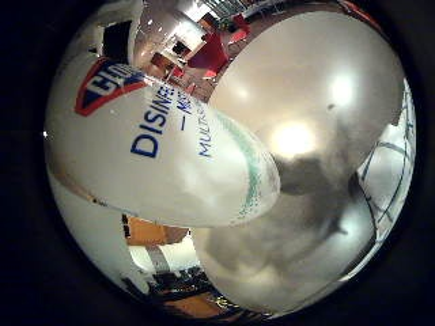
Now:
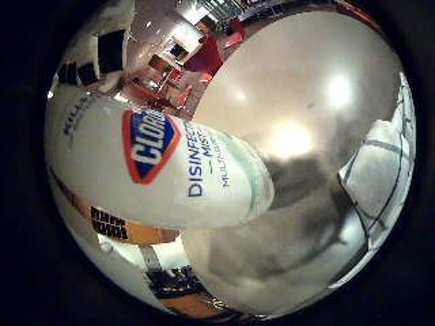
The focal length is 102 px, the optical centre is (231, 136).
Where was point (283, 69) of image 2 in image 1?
[297, 69]
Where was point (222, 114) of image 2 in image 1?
[234, 113]
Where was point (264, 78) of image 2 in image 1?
[277, 76]
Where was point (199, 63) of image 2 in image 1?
[202, 60]
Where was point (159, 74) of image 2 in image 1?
[162, 71]
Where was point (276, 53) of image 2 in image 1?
[288, 52]
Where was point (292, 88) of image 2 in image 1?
[308, 89]
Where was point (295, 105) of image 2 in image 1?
[312, 106]
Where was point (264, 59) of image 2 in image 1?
[276, 57]
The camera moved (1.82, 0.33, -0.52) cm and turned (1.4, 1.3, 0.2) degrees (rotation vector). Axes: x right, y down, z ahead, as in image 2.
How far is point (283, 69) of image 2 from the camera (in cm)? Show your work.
Match in image 1: (297, 69)
Lens distortion: too large to triangulate
Estimated depth ≈ 14.2 cm
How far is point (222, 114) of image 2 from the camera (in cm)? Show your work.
Match in image 1: (234, 113)
Lens distortion: small
Corrected for the turn = (234, 113) rotated by (-1.4, -1.3, -0.2) degrees = (232, 116)
Parallax in x = 232 - 222 = 10 px
Pixels from centre = 232 - 231 = 1 px
Depth = (focal length · move right - pixels from centre · move ahead) / parallax = (102 · 1.82 - 1 · (-0.52)) / 10 = (185.64 - (-0.52)) / 10 = 186.16 / 10 = 18.6 cm
